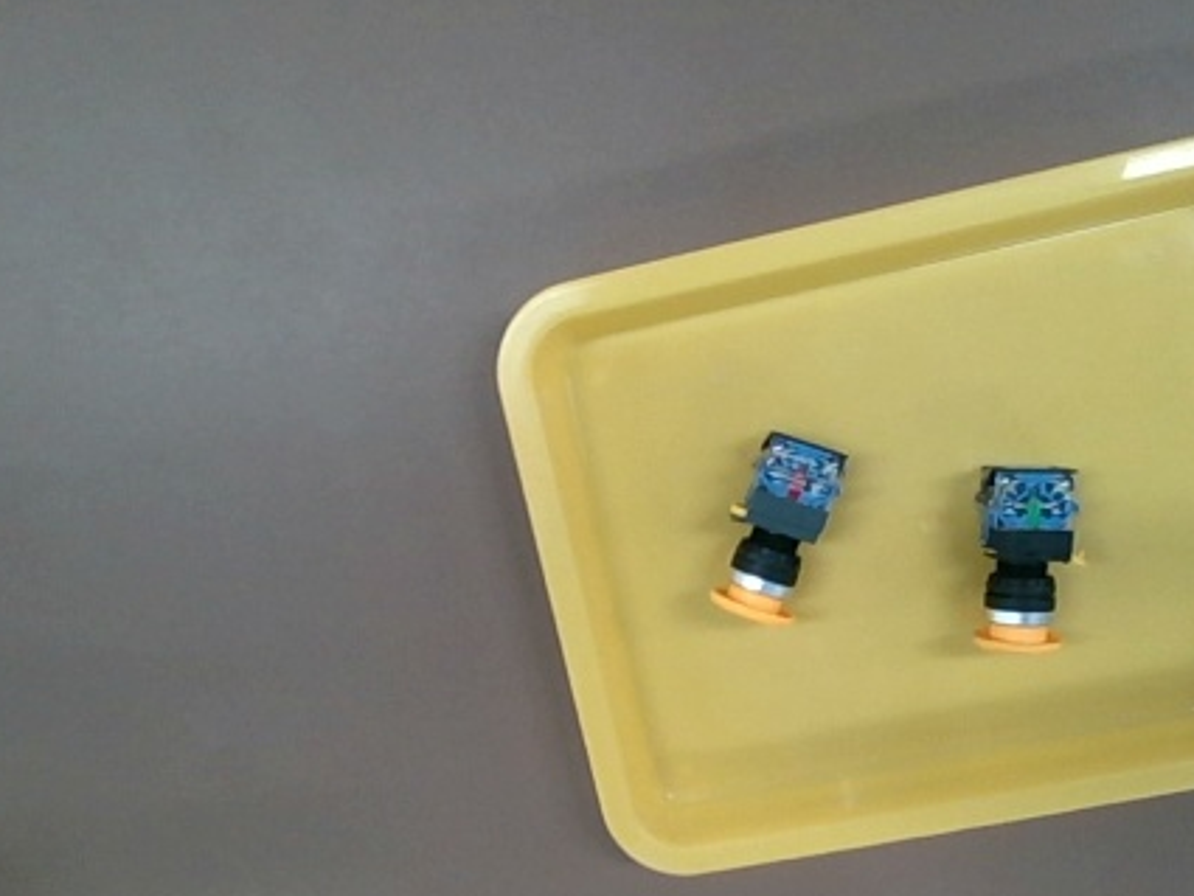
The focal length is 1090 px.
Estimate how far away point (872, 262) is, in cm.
44.1
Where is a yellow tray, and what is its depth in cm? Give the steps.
Location: (1119, 318)
Edges: (898, 205), (1035, 813)
Span in the image = √((1035 - 898)² + (813 - 205)²) = 623 px
Actual span ≈ 26.4 cm
Distance = focal length × actual span / span in the image = 1090 × 26.4 / 623 = 46.2 cm
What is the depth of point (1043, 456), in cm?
46.7
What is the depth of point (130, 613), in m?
0.52
